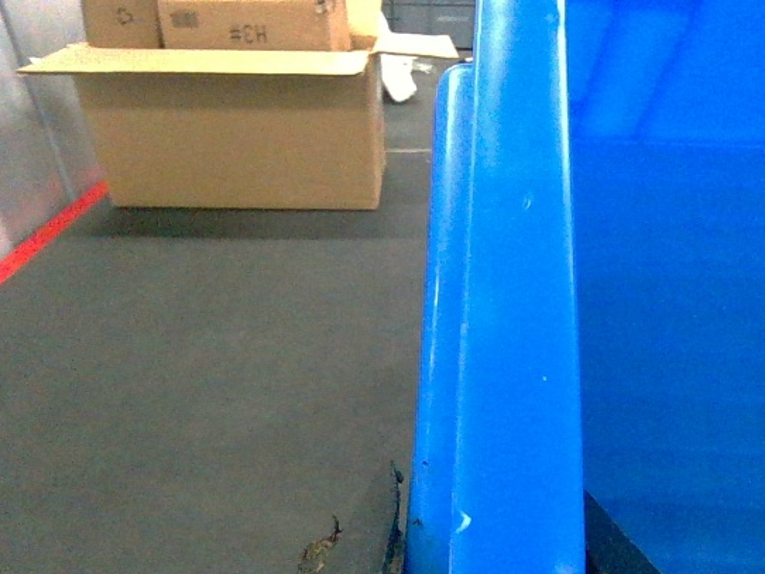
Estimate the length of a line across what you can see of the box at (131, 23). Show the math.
Actual size ≈ 11.5 cm
Endpoints: (85, 23), (158, 23)
Size in pixels = 158 − 85 = 73 px
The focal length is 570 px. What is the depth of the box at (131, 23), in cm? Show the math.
Depth = focal length × actual size ÷ size in pixels = 570 × 11.5 ÷ 73 = 89.8 cm
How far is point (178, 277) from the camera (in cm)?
79.1
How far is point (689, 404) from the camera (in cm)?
24.2
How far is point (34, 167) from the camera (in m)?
0.951
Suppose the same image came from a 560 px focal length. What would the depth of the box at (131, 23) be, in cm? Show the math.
Depth = focal length × actual size ÷ size in pixels = 560 × 11.5 ÷ 73 = 88.2 cm
